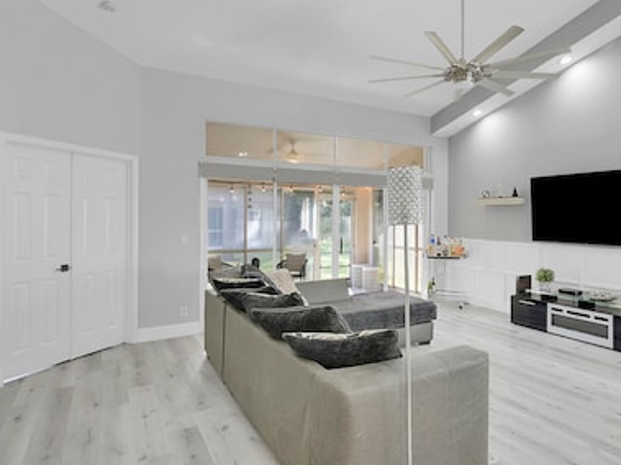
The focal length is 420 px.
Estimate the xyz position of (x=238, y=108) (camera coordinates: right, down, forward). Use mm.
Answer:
(-903, -1667, 5797)

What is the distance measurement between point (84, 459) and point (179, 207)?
319 cm

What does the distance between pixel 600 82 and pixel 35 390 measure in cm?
669

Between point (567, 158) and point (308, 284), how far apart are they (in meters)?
3.81

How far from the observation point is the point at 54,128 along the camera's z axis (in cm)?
437

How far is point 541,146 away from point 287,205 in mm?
3774

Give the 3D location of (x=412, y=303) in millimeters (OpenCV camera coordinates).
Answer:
(1152, 784, 4520)

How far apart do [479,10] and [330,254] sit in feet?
13.0

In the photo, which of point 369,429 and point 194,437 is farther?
point 194,437

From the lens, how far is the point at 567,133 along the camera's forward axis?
511 cm

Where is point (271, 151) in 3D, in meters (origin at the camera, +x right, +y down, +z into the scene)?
(-0.49, -1.15, 6.03)

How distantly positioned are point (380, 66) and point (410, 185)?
4.19 metres

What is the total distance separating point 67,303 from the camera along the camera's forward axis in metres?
4.65

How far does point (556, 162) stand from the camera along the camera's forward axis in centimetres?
527

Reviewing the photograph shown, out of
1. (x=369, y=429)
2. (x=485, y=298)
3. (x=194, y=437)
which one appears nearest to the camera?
(x=369, y=429)

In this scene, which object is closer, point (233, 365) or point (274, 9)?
point (233, 365)

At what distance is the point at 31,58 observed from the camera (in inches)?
164

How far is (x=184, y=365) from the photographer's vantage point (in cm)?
438

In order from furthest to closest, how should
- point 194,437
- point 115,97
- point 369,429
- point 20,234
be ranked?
point 115,97 > point 20,234 > point 194,437 > point 369,429

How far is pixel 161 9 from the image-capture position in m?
4.22

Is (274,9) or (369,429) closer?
(369,429)

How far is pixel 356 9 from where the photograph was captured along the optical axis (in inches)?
166

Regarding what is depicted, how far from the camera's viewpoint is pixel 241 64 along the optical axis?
5372mm
